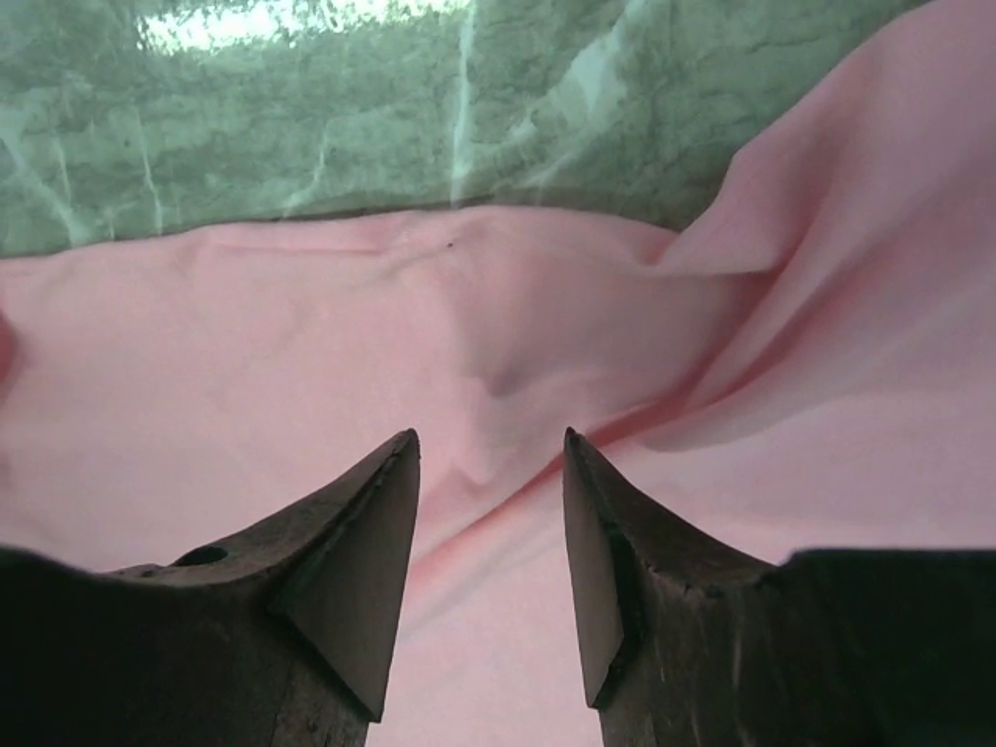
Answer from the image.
Question: If we only count the gripper's forward direction, how far is the pink cloth at pixel (780, 364) from the fingertips? In inches, please.
Answer: 0.5 inches

Question: Measure the sideways offset of the pink cloth at pixel (780, 364) from the jaws. In inches, please.
Answer: Right by 2.7 inches

